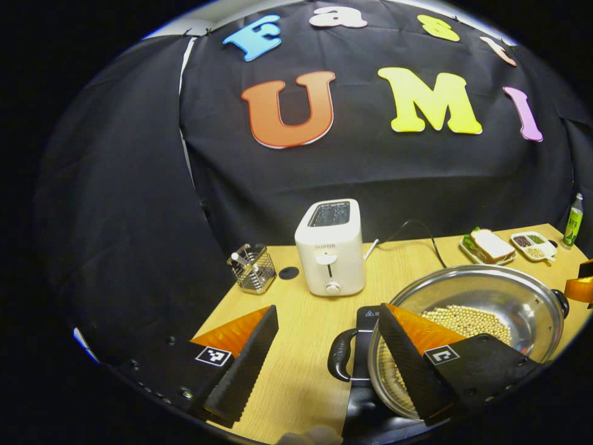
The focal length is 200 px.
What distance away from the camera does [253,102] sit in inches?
20.32

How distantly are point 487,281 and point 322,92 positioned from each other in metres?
0.663

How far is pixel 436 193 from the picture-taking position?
1.598ft

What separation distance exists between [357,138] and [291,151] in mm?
200

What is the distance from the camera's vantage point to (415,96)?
400mm

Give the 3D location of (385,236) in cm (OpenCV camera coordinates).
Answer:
(28.0, 5.0, 57.9)

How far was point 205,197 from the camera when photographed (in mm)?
648

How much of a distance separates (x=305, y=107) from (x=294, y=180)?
0.858 feet

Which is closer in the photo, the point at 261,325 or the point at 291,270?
the point at 261,325

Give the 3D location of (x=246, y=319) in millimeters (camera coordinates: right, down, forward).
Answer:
(-38, 75, 119)

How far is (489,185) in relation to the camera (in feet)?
1.350

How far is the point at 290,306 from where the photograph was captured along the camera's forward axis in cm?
35.8

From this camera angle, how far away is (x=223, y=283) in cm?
69.5

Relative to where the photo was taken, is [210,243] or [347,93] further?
[210,243]

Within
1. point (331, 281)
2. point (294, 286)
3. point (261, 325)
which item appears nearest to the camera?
point (261, 325)

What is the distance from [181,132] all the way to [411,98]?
78.8 cm

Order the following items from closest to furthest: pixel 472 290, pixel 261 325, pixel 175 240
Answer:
pixel 261 325, pixel 472 290, pixel 175 240

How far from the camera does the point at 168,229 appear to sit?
531 millimetres

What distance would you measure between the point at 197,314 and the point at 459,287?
747 mm

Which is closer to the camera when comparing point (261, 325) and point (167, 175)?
point (261, 325)

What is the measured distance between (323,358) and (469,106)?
0.860 metres

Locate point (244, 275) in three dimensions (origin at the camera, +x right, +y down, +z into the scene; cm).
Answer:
(-10.9, 12.1, 38.5)

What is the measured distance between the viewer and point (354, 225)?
0.324m
